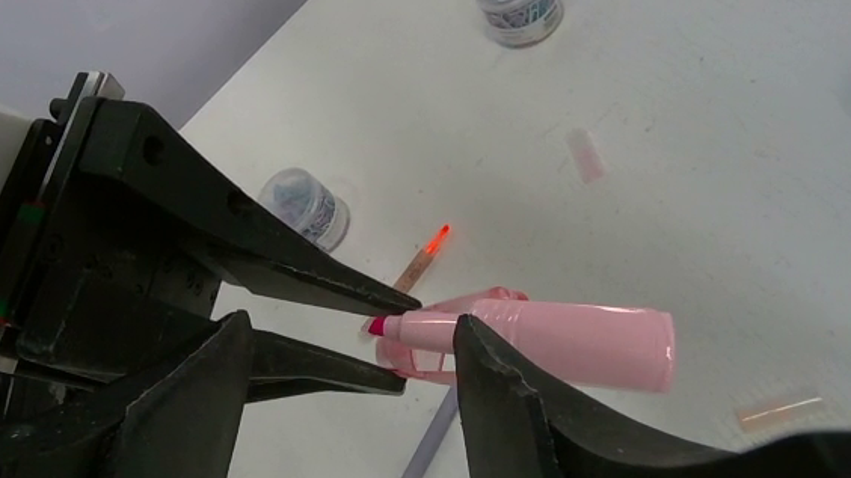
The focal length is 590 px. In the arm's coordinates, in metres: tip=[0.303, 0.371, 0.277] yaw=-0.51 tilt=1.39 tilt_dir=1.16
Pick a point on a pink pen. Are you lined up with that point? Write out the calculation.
Pink pen: at (610, 347)
Going straight down, the gripper lands at: (574, 465)
Offset right in the picture ≈ 0.058 m
Offset up in the picture ≈ -0.009 m (as if seen from straight overhead; perspective puts the point's pixel above the landing spot)
Picture right, in the arm's axes = (cos(yaw), sin(yaw)) = (cos(-0.51), sin(-0.51)) = (0.873, -0.488)
Picture up, in the arm's axes = (-sin(yaw), cos(yaw)) = (0.488, 0.873)
Move = offset right * picture right + offset up * picture up = 0.058 * (0.873, -0.488) + (-0.009) * (0.488, 0.873) = (0.046, -0.036) m
Goal = tip + move = (0.303, 0.371) + (0.046, -0.036) = (0.349, 0.335) m
Length of the move = sqrt(0.046^2 + (-0.036)^2) = 0.058 m
Lined up (within 0.02 m)? 0.058 >= 0.02, so no
